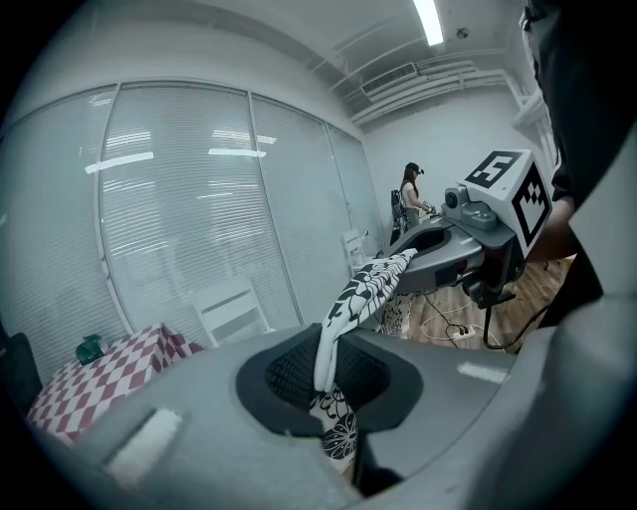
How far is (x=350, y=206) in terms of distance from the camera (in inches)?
74.47

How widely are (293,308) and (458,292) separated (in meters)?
1.71

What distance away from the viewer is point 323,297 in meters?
1.45

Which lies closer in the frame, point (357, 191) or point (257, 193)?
point (257, 193)

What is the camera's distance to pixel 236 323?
86.9cm

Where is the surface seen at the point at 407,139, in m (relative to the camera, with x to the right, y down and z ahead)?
(1.474, -1.924, 1.984)

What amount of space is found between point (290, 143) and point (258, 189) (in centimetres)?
62.7

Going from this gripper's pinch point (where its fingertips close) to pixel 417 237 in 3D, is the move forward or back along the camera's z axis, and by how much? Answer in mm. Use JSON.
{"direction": "forward", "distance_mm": 42}

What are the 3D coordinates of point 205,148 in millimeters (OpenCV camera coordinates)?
(-766, -691, 730)

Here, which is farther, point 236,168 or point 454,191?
point 236,168

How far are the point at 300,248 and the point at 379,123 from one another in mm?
2800

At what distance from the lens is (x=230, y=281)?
803 millimetres

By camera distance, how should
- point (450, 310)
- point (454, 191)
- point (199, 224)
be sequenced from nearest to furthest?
point (454, 191) → point (199, 224) → point (450, 310)

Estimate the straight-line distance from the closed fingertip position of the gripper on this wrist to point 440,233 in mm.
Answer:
145

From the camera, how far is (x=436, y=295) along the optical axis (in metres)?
1.36

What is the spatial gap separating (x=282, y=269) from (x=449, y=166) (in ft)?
9.32

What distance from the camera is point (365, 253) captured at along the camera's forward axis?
209.8cm

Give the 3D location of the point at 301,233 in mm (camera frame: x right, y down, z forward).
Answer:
(-172, -167, 1283)

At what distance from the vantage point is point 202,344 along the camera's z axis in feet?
2.23

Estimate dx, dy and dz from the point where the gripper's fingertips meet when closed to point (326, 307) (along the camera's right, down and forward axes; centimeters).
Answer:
(5.3, 50.0, 135.8)

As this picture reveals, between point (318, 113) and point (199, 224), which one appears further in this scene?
point (318, 113)

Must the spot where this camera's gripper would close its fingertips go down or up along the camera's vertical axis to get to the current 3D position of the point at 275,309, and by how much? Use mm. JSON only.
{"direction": "down", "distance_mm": 386}

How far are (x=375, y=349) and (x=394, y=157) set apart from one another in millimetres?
3016

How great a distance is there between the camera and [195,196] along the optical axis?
719 mm

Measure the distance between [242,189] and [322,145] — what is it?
3.912ft

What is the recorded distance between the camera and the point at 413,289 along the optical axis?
0.12 meters

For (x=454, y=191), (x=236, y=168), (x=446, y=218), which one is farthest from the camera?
(x=236, y=168)
